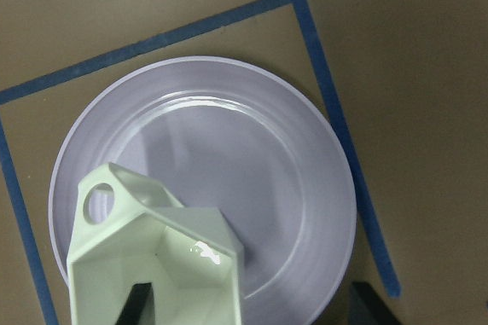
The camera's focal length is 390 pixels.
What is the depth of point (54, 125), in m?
0.314
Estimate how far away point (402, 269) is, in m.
0.289
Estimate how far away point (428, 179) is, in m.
0.285
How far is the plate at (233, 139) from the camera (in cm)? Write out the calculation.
Actual span: about 21.9 cm
Edges: (67, 135), (351, 250)
Span in the image = sqrt((351 - 67)^2 + (250 - 135)^2) = 306 px
Distance from the camera = focal length * actual span / span in the image = 390 * 21.9 / 306 = 27.9 cm
